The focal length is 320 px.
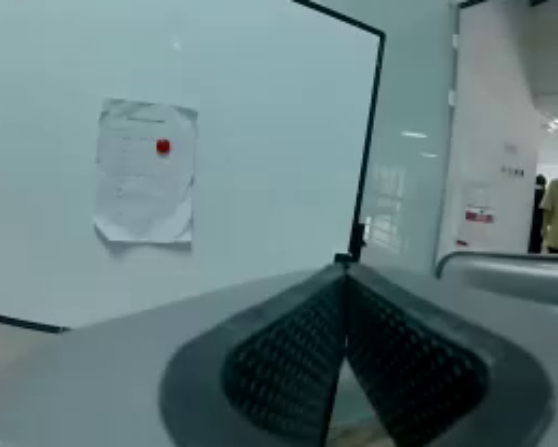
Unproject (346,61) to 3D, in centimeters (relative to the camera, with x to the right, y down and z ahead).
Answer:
(16.9, -41.2, 75.0)

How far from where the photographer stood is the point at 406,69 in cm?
128.0

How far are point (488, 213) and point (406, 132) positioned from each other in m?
1.09

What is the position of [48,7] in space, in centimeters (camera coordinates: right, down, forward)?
(-50.1, -38.7, 51.2)

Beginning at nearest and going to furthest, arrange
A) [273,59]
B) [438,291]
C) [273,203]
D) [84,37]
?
[438,291] → [84,37] → [273,59] → [273,203]

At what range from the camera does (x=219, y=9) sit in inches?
24.40

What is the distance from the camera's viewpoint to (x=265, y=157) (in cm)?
75.1

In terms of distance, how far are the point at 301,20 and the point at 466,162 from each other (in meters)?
1.58

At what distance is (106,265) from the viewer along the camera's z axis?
71.0 centimetres

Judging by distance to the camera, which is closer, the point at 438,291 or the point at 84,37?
the point at 438,291

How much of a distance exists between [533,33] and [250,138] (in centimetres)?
280.2

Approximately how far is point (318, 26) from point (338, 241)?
0.57 m

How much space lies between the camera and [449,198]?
1.53m

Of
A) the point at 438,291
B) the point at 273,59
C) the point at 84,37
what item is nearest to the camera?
the point at 438,291

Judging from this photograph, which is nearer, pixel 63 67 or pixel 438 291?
pixel 438 291

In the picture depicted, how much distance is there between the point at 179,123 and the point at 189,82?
0.09 m

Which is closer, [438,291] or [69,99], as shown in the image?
[438,291]

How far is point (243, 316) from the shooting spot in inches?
3.48

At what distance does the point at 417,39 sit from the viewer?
4.155ft

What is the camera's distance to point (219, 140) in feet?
2.32

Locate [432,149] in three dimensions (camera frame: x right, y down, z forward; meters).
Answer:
(0.739, -0.326, 1.431)

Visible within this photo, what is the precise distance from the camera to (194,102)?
66.6cm

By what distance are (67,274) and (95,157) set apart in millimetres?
257
